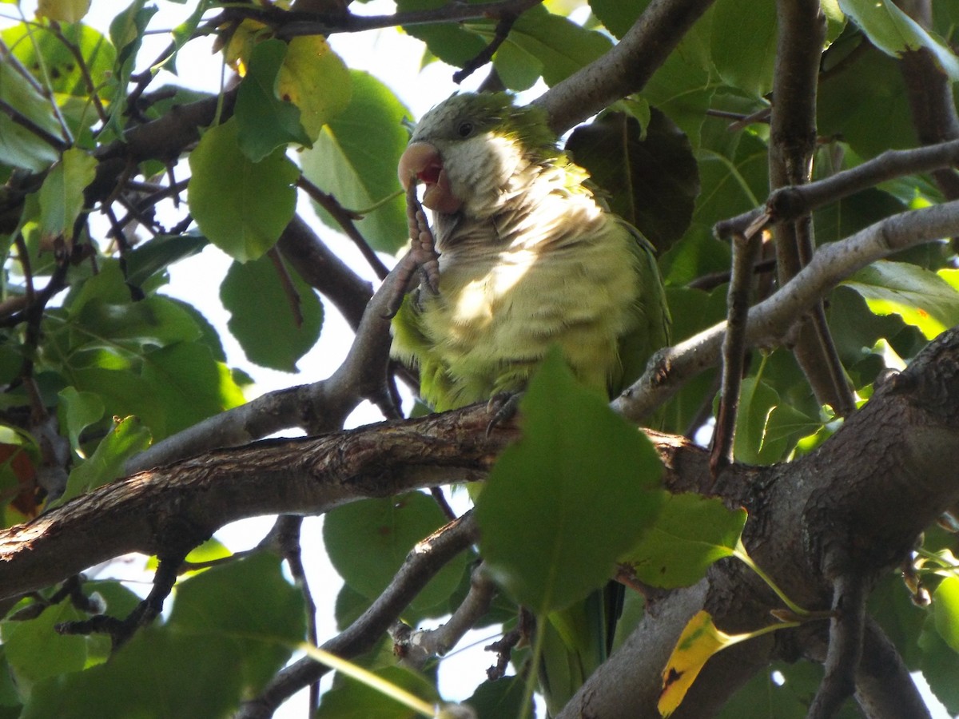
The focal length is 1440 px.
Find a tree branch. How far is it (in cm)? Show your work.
Location: (245, 490)
Endpoints: (0, 551), (510, 428)
Size in the image = sqrt((510 - 0)^2 + (551 - 428)^2) = 525 px
Physical size: about 22.8 cm
Distance = focal length * physical size / size in the image = 1440 * 22.8 / 525 = 62.5 cm
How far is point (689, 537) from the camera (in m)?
0.508
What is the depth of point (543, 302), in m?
0.759
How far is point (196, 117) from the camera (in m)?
0.845
